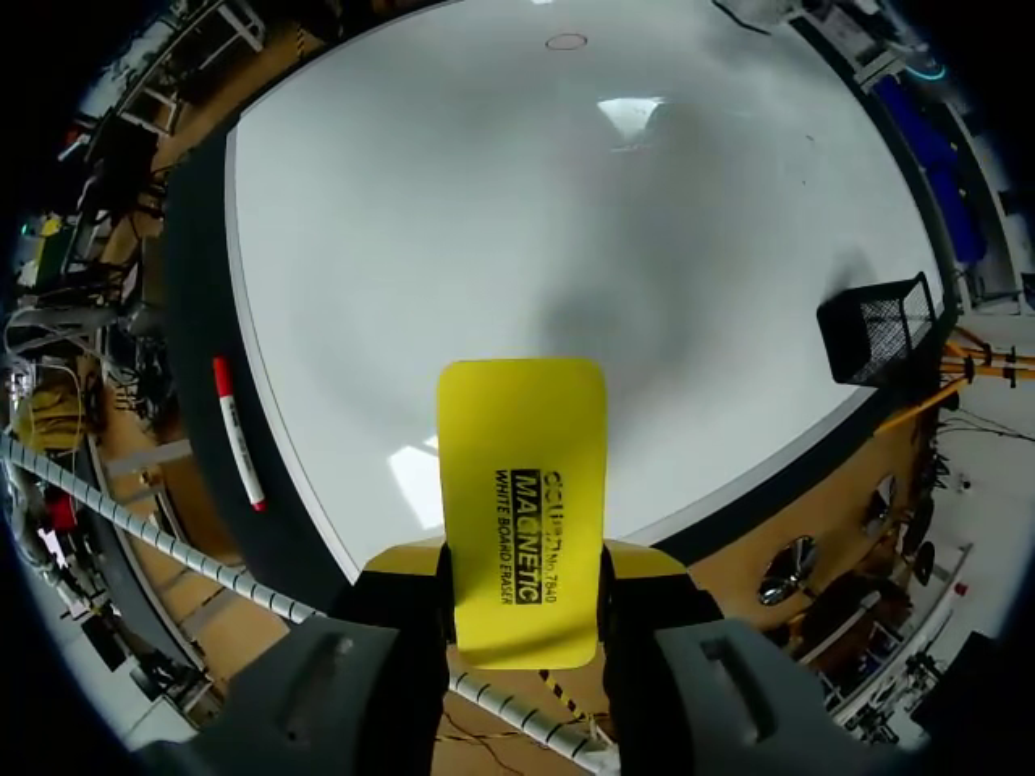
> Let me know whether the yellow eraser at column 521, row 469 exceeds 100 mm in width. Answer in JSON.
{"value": false}
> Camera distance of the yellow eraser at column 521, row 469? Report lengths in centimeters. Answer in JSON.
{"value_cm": 9.0}
